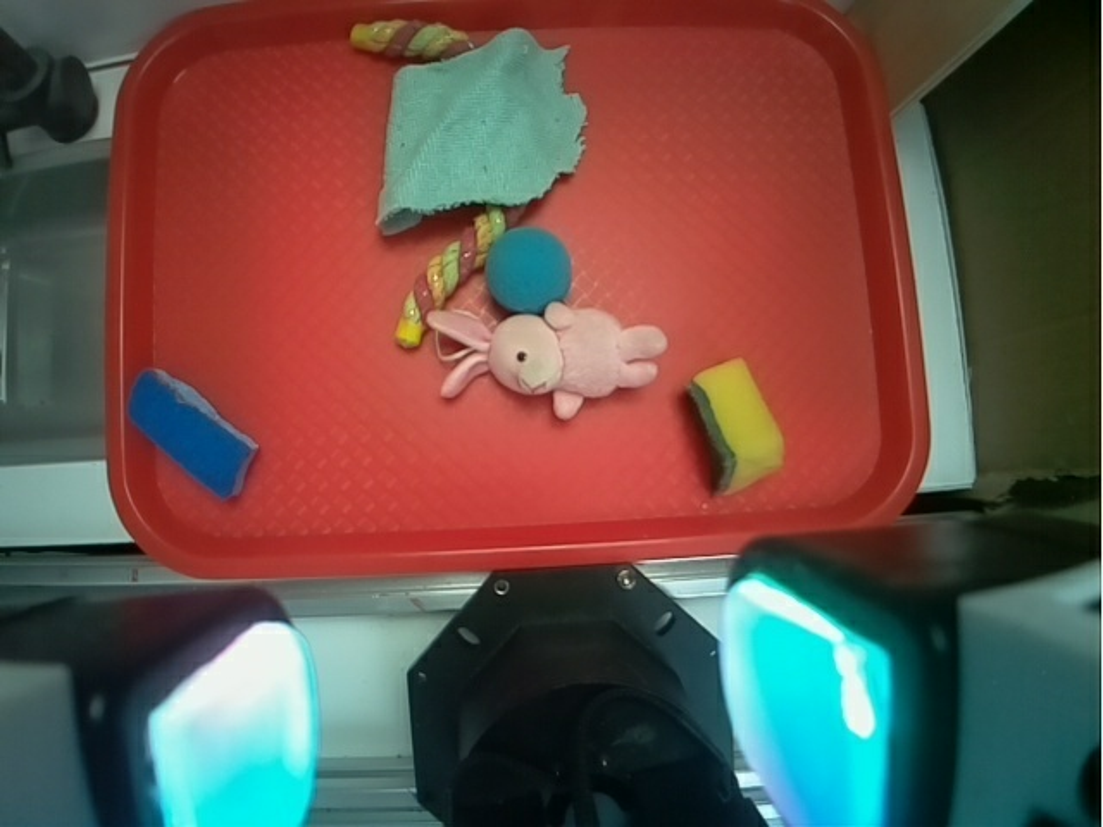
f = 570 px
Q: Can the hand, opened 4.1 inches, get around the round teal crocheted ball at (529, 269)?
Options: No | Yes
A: Yes
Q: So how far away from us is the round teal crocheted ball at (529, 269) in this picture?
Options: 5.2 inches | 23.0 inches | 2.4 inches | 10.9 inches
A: 10.9 inches
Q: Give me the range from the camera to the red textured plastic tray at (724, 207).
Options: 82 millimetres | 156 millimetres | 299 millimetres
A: 299 millimetres
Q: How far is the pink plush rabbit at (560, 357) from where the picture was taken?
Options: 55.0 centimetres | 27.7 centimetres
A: 27.7 centimetres
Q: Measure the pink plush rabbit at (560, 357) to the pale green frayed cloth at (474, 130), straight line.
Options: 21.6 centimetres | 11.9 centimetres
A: 11.9 centimetres
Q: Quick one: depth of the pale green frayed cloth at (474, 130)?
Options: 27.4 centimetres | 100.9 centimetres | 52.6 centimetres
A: 27.4 centimetres
